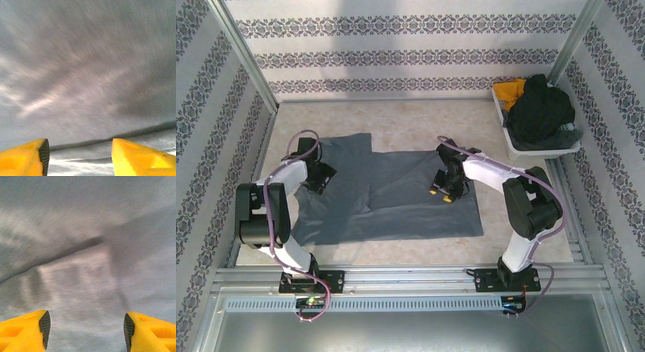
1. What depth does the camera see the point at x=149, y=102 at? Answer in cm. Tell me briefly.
About 9.8 cm from the camera.
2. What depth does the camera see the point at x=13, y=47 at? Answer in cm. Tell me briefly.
About 10.1 cm from the camera.
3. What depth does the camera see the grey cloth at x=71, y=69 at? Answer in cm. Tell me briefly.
About 9.9 cm from the camera.
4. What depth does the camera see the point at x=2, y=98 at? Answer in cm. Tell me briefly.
About 12.8 cm from the camera.
